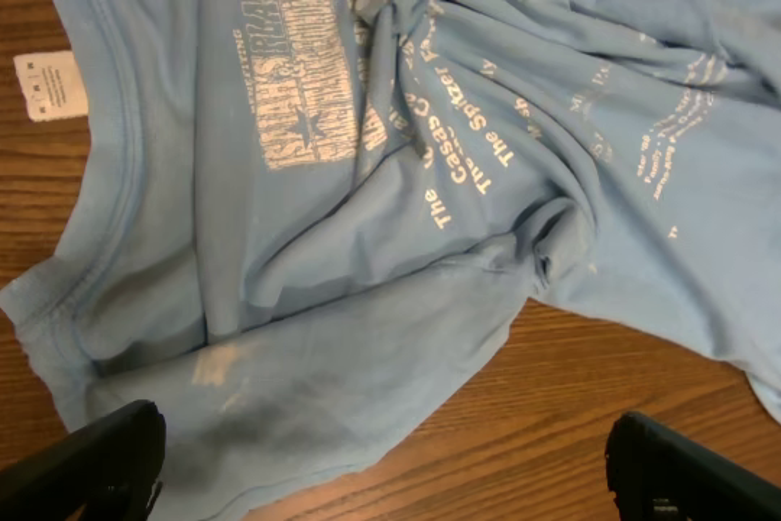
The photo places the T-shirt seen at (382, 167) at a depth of 238 mm.
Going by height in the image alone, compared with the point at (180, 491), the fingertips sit higher.
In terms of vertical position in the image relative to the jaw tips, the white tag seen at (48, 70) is further up.
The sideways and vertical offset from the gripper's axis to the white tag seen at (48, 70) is 142 mm to the left and 59 mm up.
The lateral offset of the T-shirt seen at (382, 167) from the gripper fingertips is 3 mm to the left.
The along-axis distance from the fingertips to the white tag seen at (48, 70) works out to 138 mm.
